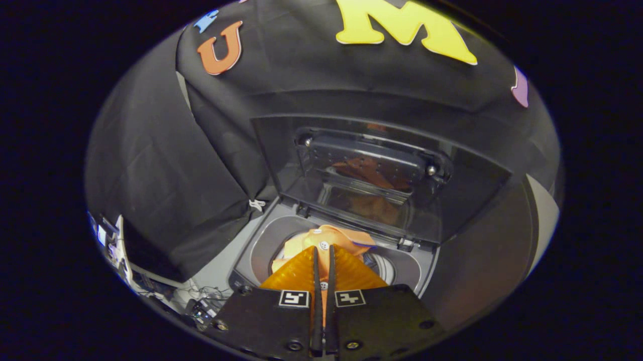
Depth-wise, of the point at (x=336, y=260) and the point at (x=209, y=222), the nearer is the point at (x=336, y=260).
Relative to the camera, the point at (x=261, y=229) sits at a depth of 30.9 cm.
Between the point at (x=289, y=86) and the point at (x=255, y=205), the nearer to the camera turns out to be the point at (x=289, y=86).
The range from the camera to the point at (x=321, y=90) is 40.6 cm.
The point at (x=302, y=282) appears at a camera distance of 8.0 cm.
